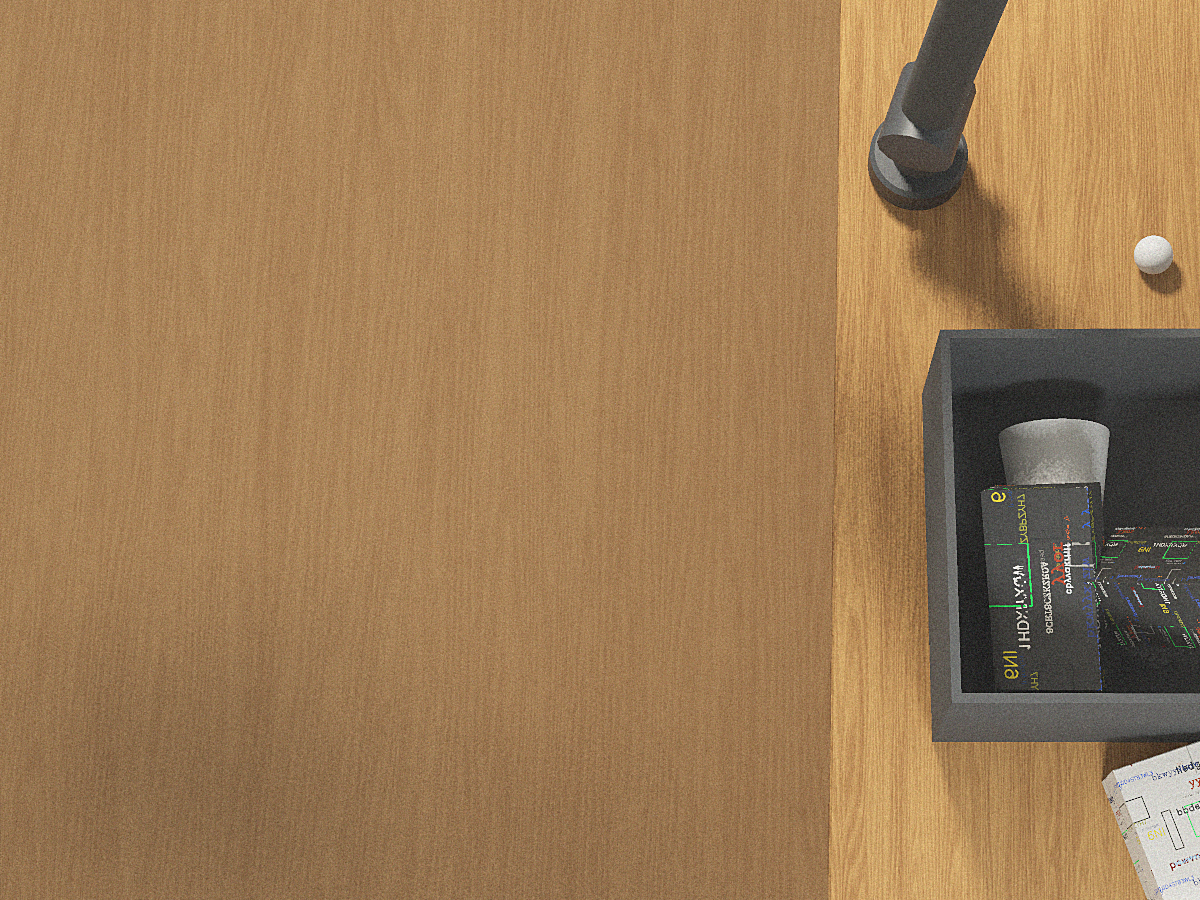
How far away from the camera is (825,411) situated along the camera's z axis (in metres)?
3.094

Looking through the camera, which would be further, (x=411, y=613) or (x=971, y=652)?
(x=411, y=613)

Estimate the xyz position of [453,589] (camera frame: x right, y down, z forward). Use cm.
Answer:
(-17.0, 16.2, 304.8)

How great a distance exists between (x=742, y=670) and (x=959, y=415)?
834mm

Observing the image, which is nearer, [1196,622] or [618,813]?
[1196,622]

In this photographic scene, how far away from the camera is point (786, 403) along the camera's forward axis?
3098mm

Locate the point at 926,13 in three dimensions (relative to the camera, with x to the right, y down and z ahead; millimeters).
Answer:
(292, -390, 2348)

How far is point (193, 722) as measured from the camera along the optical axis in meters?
3.014

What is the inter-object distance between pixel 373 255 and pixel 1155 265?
46.82 inches

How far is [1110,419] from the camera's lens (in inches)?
87.88

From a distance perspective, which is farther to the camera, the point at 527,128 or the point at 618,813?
the point at 527,128

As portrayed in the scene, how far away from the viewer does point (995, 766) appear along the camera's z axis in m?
2.156

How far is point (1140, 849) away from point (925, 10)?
769mm

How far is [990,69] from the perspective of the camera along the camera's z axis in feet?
7.647

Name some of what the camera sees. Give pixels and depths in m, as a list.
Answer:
- ball [1153, 254]: 2.243 m

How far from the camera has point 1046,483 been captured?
2.134 m

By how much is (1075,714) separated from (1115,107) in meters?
0.583

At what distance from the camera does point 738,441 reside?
3087 millimetres
